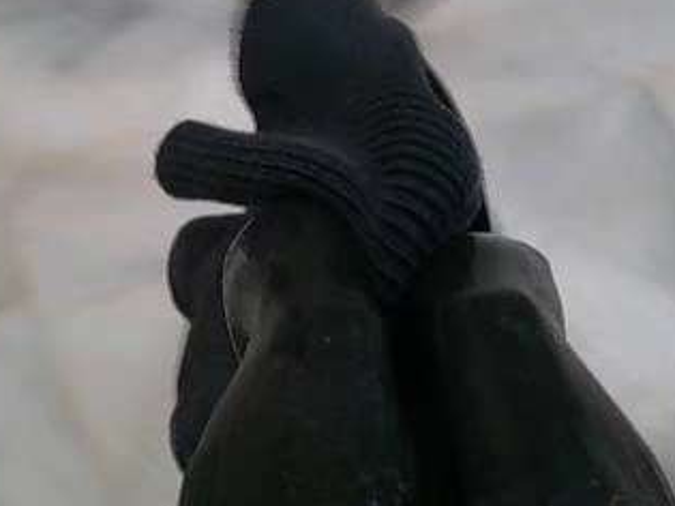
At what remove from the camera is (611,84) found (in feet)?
2.583

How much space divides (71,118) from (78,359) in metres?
0.236

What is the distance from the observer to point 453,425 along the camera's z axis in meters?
0.065

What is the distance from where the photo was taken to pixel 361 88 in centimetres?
10.4

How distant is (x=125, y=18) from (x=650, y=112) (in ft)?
1.678

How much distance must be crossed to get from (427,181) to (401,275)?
11mm

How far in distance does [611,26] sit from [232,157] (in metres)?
0.789

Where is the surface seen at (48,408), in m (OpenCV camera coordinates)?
(-0.255, 0.136, 0.762)

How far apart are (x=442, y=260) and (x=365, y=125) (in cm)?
2.3

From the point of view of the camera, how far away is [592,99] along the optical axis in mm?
784

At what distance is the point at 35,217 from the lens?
81.8 centimetres

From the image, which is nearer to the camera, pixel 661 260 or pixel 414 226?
pixel 414 226

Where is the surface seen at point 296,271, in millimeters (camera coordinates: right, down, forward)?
(-4, 2, 76)

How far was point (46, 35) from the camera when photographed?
2.822 ft

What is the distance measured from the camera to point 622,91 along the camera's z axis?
785mm

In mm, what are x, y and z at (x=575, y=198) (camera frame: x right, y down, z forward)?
(205, -48, 757)

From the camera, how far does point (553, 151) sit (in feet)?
2.530

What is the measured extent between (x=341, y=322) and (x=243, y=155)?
29 mm

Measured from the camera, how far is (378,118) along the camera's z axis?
0.096 metres
